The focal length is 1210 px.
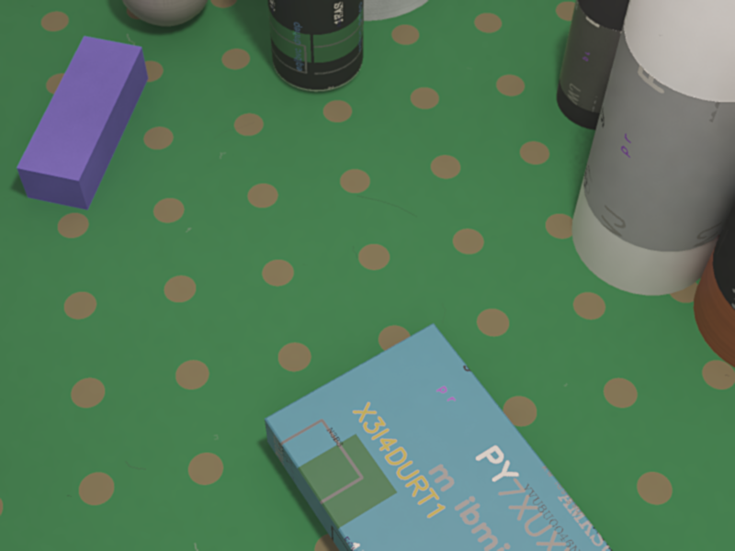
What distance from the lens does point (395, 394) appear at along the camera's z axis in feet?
1.84

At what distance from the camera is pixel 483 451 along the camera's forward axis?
54.6cm

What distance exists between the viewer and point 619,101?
0.54 metres

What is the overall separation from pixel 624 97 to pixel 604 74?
11.9 centimetres

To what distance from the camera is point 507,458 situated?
54.4 cm

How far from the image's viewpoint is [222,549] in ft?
1.79

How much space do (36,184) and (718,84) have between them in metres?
0.35

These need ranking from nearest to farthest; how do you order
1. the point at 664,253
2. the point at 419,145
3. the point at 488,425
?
the point at 488,425
the point at 664,253
the point at 419,145

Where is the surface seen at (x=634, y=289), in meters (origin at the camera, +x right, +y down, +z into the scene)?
(0.137, 0.007, 0.621)

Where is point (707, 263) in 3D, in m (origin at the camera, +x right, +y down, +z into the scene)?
(0.171, -0.006, 0.605)

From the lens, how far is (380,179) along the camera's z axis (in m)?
0.66

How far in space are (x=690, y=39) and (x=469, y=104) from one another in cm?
22.7

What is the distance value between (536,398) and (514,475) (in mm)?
61

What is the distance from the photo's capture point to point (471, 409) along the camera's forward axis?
1.829ft

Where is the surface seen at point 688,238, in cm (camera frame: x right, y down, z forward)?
(15.5, -1.8, 58.1)

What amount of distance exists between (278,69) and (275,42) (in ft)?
0.07

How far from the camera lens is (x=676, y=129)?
518mm

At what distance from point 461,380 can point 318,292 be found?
3.88 inches

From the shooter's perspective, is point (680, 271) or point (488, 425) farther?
point (680, 271)

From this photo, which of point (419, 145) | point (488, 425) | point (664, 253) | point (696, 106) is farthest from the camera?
point (419, 145)

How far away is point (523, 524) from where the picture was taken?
527 mm

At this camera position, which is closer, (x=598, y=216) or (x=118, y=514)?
(x=118, y=514)

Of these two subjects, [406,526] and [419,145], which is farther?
[419,145]
